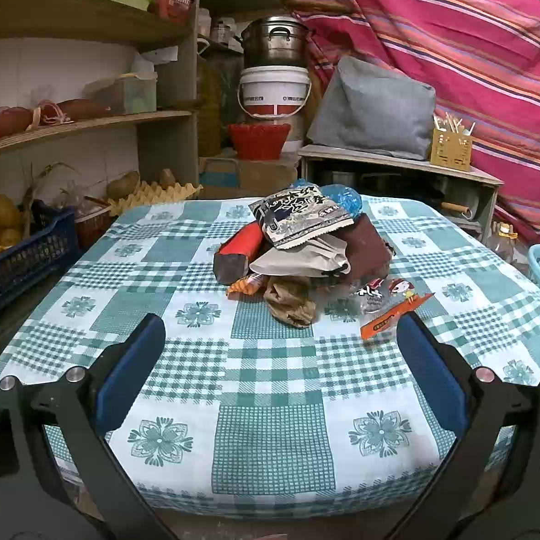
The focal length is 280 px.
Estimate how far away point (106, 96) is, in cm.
59.1
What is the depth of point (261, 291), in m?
0.33
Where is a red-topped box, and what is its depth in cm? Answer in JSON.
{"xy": [236, 252], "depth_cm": 30.3}
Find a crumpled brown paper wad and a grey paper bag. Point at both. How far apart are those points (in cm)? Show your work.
Crumpled brown paper wad: at (291, 302), depth ~ 27.6 cm
Grey paper bag: at (307, 259), depth ~ 26.3 cm
Difference in the image plane ~ 4.7 cm
Depth difference = 27.6 - 26.3 = 1.3 cm
Total distance = sqrt(difference in the image plane**2 + depth difference**2) = sqrt(4.7**2 + 1.3**2) = 4.9 cm
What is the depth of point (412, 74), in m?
1.02
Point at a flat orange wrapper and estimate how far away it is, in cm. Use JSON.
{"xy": [392, 314], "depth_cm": 24.0}
